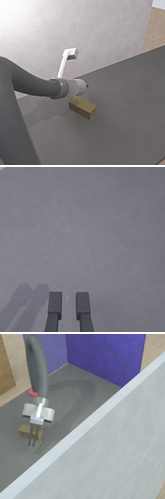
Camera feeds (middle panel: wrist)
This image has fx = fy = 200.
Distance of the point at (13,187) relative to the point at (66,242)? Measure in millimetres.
78 mm
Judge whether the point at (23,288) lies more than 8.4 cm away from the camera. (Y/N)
Y
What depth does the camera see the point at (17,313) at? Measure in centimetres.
16.6 cm
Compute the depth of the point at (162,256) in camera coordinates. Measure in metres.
0.247 m
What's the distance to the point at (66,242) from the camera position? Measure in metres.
0.204 m
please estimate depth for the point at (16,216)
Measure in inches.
7.5 in
